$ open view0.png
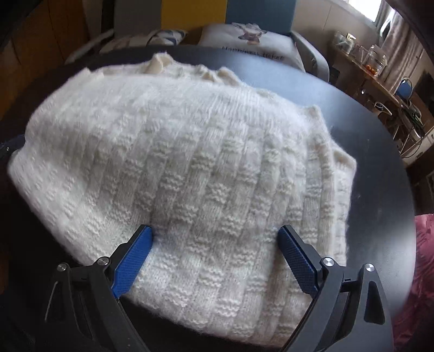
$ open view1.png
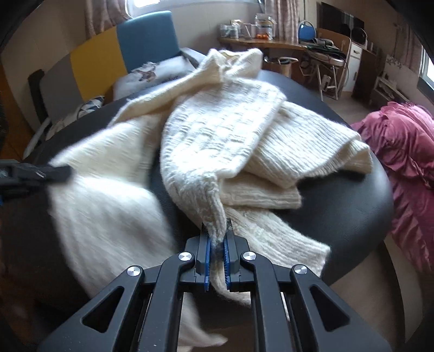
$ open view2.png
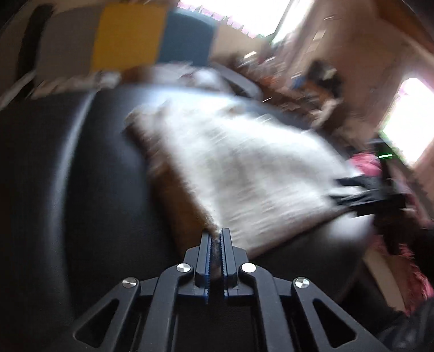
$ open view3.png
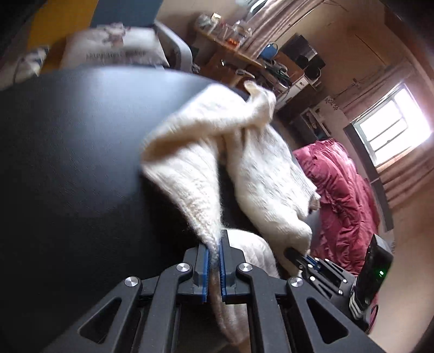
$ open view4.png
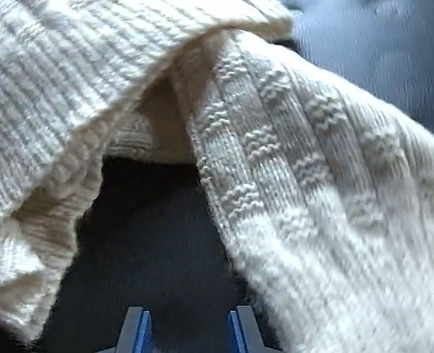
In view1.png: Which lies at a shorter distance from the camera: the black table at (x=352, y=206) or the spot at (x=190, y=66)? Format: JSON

{"result": "black table at (x=352, y=206)"}

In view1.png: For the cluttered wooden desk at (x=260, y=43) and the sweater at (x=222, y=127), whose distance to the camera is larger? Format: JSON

{"result": "cluttered wooden desk"}

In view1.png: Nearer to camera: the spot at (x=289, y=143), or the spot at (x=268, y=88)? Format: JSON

{"result": "spot at (x=289, y=143)"}

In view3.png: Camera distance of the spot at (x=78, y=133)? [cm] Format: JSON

{"result_cm": 15.2}

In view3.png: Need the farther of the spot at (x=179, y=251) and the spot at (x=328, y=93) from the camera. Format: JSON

{"result": "spot at (x=328, y=93)"}

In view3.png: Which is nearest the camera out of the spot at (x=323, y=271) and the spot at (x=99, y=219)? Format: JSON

{"result": "spot at (x=99, y=219)"}

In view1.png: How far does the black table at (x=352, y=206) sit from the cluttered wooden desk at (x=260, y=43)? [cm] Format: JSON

{"result_cm": 102.1}

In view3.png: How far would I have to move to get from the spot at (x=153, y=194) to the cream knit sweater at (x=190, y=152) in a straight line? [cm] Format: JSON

{"result_cm": 6.5}

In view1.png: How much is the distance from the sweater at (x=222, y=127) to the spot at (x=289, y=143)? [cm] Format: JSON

{"result_cm": 7.9}

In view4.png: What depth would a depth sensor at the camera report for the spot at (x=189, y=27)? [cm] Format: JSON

{"result_cm": 17.3}

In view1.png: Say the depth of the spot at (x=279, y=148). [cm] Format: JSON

{"result_cm": 17.0}

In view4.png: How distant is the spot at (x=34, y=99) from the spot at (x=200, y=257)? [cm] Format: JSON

{"result_cm": 10.6}

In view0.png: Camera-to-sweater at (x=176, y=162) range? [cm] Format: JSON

{"result_cm": 12.0}

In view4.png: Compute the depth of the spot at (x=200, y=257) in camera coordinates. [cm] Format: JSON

{"result_cm": 15.8}

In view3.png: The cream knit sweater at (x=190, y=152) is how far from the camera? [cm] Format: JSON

{"result_cm": 16.5}

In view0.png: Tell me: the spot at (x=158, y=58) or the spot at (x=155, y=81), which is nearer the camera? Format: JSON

{"result": "spot at (x=155, y=81)"}

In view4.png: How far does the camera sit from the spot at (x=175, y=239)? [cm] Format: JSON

{"result_cm": 16.5}

